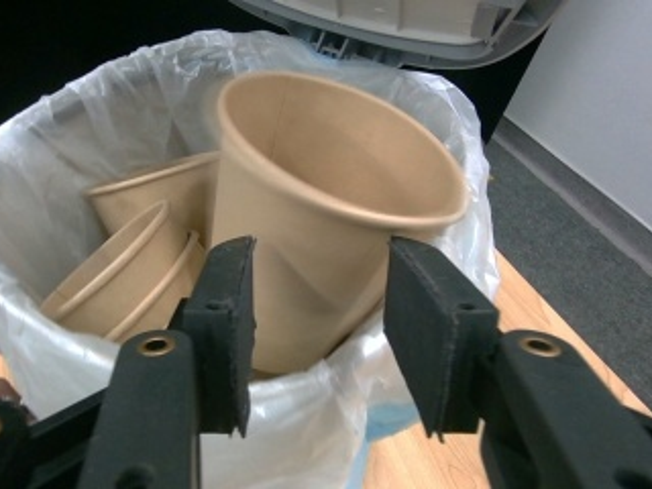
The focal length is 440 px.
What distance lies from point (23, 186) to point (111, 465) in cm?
17.9

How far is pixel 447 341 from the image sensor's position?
0.075 m

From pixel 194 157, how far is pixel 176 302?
8.9 centimetres

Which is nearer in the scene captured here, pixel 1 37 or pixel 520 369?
pixel 520 369

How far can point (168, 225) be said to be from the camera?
16.8 centimetres

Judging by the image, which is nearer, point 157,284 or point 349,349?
point 349,349

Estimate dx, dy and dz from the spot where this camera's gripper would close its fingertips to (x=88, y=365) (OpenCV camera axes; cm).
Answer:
(-6.2, 2.6, 0.0)

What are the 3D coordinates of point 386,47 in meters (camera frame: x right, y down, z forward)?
(0.031, -0.105, 0.239)

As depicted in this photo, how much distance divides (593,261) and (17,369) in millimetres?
1547

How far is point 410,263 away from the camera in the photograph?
3.57 inches

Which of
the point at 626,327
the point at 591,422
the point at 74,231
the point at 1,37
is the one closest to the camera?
the point at 591,422

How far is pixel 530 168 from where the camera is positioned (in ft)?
5.500

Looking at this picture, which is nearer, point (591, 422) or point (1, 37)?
point (591, 422)

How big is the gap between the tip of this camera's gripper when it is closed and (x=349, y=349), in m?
0.031

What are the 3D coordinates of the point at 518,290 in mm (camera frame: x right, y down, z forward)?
(196, 47, 474)

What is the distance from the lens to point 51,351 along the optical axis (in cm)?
11.5

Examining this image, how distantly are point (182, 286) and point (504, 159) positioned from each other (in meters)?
1.726

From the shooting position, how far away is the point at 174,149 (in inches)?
10.48

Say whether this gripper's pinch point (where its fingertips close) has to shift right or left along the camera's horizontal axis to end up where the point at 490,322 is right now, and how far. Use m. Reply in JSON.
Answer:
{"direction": "right", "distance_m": 0.028}

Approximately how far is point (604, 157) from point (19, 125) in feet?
5.346

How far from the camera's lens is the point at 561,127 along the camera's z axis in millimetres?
1550

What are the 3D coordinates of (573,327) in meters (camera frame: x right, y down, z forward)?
(0.648, 0.218, 1.229)

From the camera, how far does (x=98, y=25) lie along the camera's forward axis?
0.899 m

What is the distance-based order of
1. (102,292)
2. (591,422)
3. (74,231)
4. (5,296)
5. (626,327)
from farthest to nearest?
(626,327) > (74,231) > (102,292) > (5,296) > (591,422)

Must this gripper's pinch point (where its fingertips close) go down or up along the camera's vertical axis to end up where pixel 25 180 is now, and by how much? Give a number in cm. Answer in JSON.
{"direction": "up", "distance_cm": 3.5}

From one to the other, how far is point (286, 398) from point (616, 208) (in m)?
1.616

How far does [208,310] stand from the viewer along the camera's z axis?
0.230 feet
